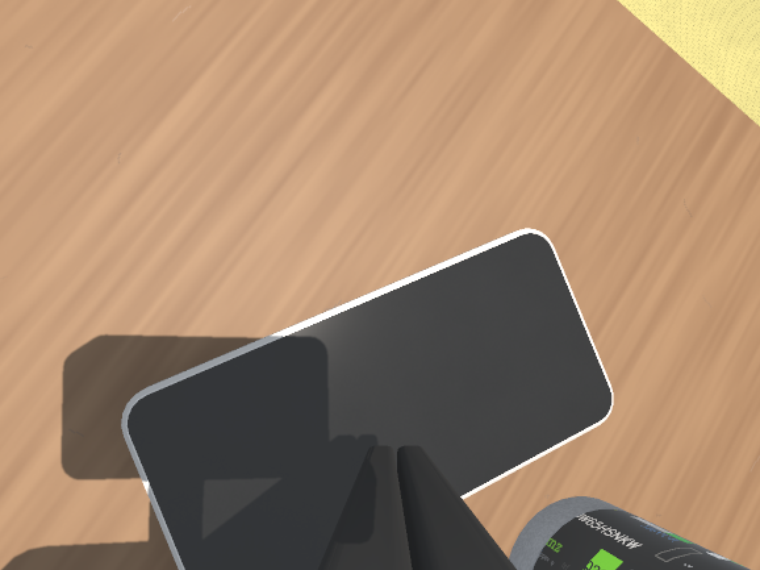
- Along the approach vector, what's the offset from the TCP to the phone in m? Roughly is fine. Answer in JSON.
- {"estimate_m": 0.04}
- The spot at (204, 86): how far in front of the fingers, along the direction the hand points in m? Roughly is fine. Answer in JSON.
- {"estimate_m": 0.07}
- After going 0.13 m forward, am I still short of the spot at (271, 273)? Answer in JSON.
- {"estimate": false}
